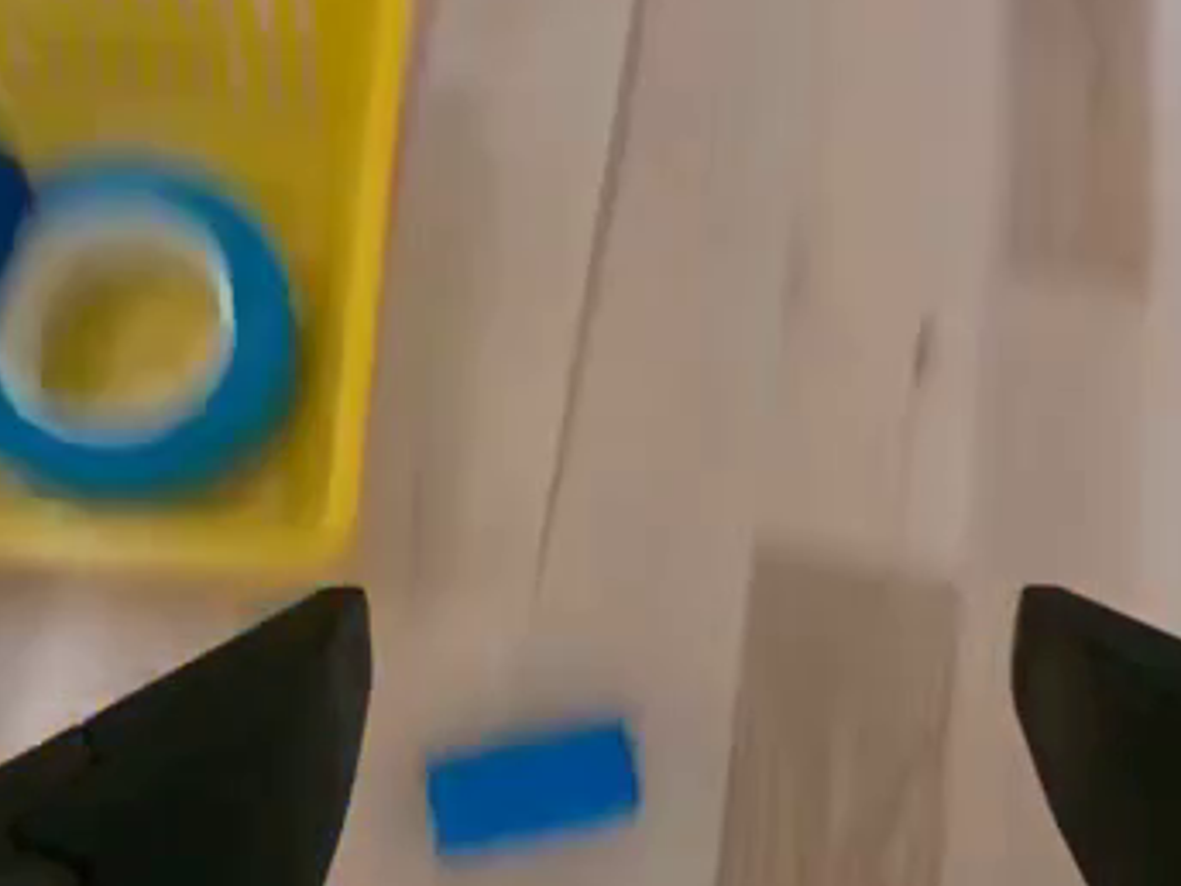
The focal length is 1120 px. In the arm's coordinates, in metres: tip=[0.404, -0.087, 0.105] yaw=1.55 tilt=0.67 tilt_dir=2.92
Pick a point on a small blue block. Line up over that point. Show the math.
Small blue block: at (533, 784)
Spot straight below the gripper: (563, 712)
Error right in the image ≈ -0.008 m
Error up in the image ≈ -0.013 m
Image right, in the arm's axes = (cos(yaw), sin(yaw)) = (cos(1.55), sin(1.55)) = (0.021, 1.000)
Image up, in the arm's axes = (-sin(yaw), cos(yaw)) = (-1.000, 0.021)
Move = error right × image right + error up × image up = -0.008 × (0.021, 1.000) + (-0.013) × (-1.000, 0.021) = (0.013, -0.008) m
Target = tip + move = (0.404, -0.087) + (0.013, -0.008) = (0.417, -0.095) m
Distance to move = √(0.013² + (-0.008)²) = 0.015 m
Lined up before moving (within 0.02 m)? 0.015 < 0.02, so yes
